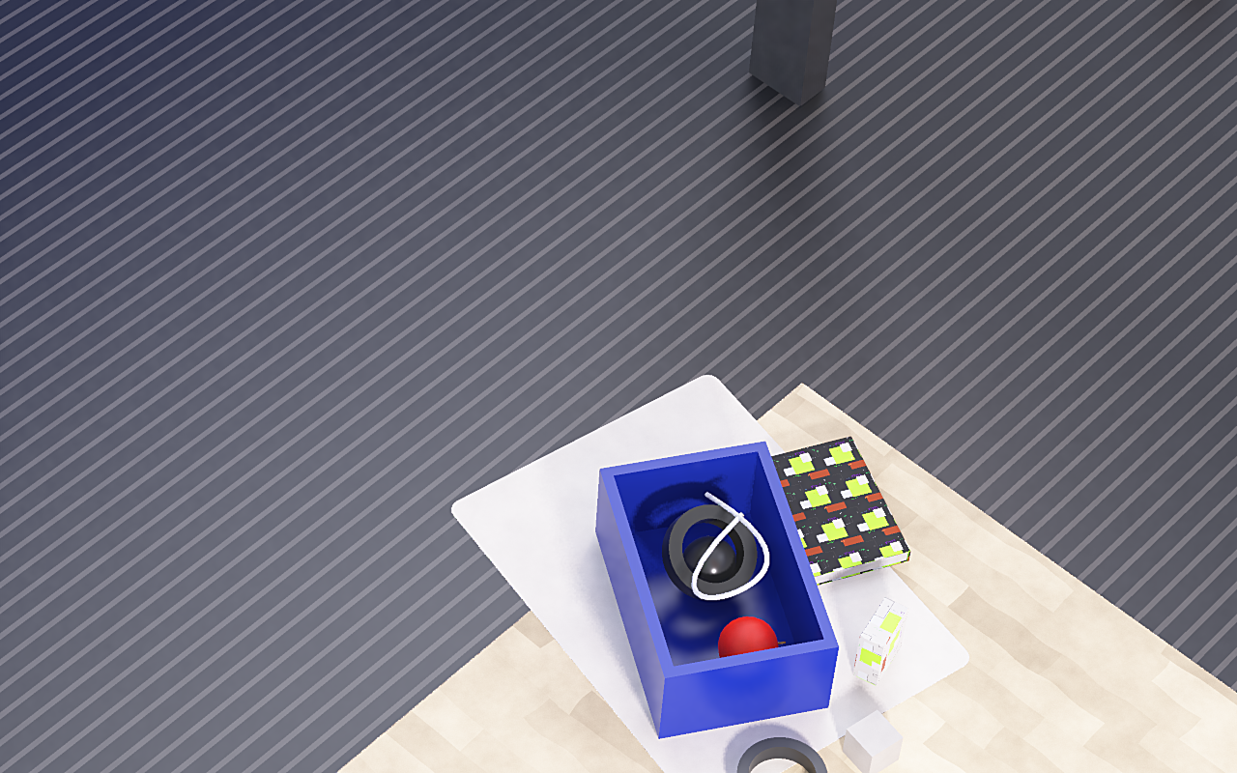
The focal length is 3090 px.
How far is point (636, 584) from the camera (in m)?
3.464
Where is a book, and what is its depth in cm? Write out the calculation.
Pixel: (839, 511)
Edges: (795, 524), (881, 494)
Size in the image = √((881 - 795)² + (524 - 494)²) = 91 px
Actual size ≈ 11.3 cm
Distance = focal length · actual size / size in the image = 3090 · 11.3 / 91 = 383.7 cm
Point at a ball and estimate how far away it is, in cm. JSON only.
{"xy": [715, 560], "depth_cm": 355.9}
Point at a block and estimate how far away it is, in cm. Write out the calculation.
Pixel: (873, 743)
Edges: (852, 762), (892, 726)
Size in the image = √((892 - 852)² + (762 - 726)²) = 54 px
Actual size ≈ 6.1 cm
Distance = focal length · actual size / size in the image = 3090 · 6.1 / 54 = 349.1 cm
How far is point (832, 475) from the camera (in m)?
3.705
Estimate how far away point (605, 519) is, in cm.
358.2
